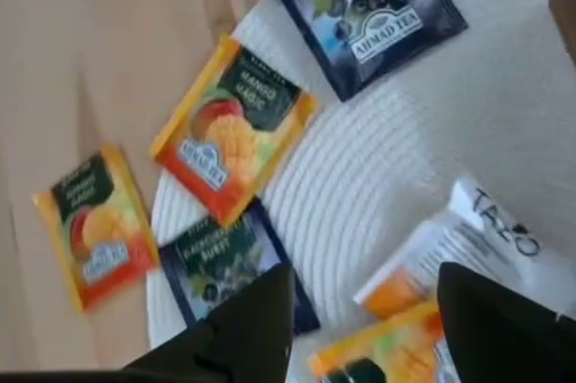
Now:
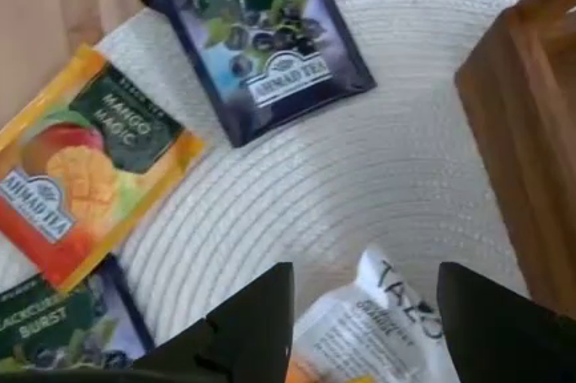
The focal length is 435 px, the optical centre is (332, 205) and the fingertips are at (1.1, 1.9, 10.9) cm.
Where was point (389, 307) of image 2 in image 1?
[484, 229]
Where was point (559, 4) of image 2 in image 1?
out of view
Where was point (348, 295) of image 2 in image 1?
[445, 220]
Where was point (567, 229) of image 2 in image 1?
out of view
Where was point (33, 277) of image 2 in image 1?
[206, 217]
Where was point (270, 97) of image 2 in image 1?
[369, 53]
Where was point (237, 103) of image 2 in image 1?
[342, 62]
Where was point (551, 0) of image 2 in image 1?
out of view
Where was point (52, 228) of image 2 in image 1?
[214, 179]
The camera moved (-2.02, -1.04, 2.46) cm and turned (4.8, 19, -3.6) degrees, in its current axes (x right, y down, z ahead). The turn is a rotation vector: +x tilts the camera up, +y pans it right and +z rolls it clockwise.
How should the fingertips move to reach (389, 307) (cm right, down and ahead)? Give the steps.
Match in image 1: (484, 229)
Lens distortion: small
Corrected for the turn = (484, 229) rotated by (-4.8, -19, 3.6) degrees = (332, 268)
Parallax in x = 332 - 389 = -57 px
Pixels from centre = 332 - 332 = 0 px
Depth = (focal length · move right - pixels from centre · move ahead) / parallax = (435 · (-2.02) - 0 · 2.46) / (-57) = (-878.7 - 0) / (-57) = -878.7 / (-57) = 15.4 cm
Right of the camera = (x - centre x) · depth / focal length = (389 - 332) · 15.4 / 435 = 2.0 cm
Down from the camera = (y - centre y) · depth / focal length = (307 - 205) · 15.4 / 435 = 3.6 cm
From the fingertips = (right, down, depth) - fingertips = (2.0, 3.6, 15.4) - (1.1, 1.9, 10.9) = (0.9, 1.7, 4.5) cm
If I closed now, would that point be between the fingertips? no
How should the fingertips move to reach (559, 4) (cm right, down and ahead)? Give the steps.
Match in image 1: out of view, so can't triangulate
Depth by eye ≈ 12.6 cm
Right of the camera = (x - centre x) · depth / focal length = (559 - 332) · 12.6 / 435 = 6.6 cm
Down from the camera = (y - centre y) · depth / focal length = (4 - 205) · 12.6 / 435 = -5.8 cm
From the fingertips = (right, down, depth) - fingertips = (6.6, -5.8, 12.6) - (1.1, 1.9, 10.9) = (5.5, -7.7, 1.7) cm
If I closed now, would that point be between the fingertips? no
